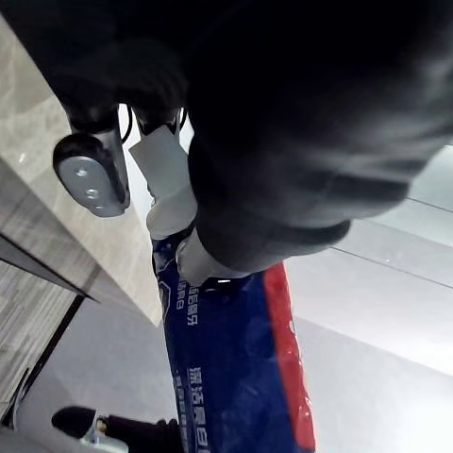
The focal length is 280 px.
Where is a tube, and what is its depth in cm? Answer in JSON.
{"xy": [235, 350], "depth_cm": 8.1}
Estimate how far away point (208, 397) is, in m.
0.08
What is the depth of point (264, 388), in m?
0.08
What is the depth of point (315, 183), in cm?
5.6
